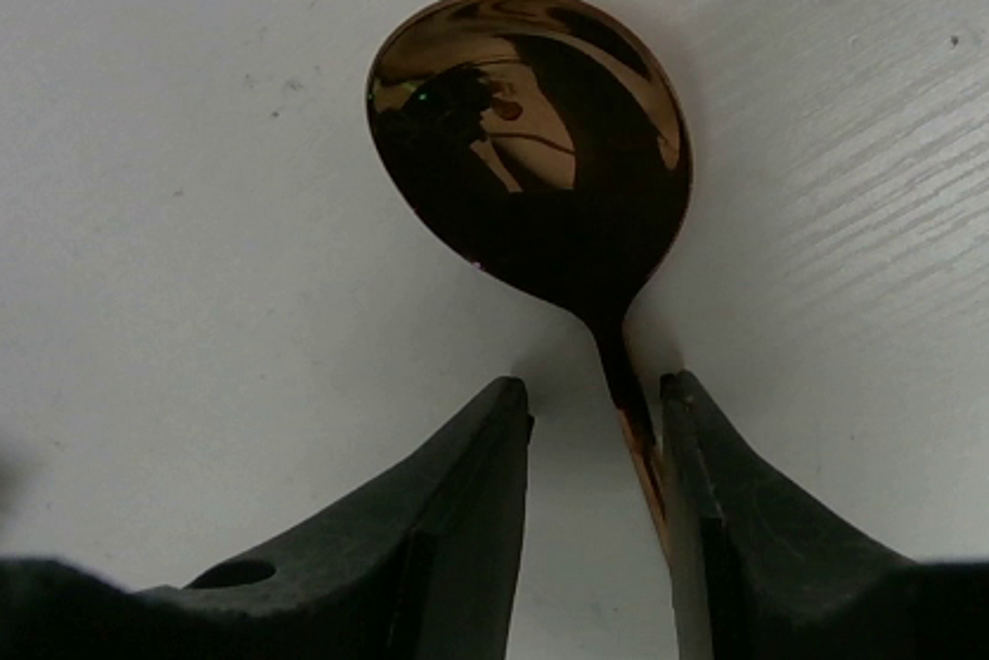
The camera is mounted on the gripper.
Only counting the approach direction, the spoon seen at (533, 133) is forward of the fingertip plane by 1.5 cm.
The left-right offset of the spoon seen at (533, 133) with respect to the end effector is 0.7 cm left.
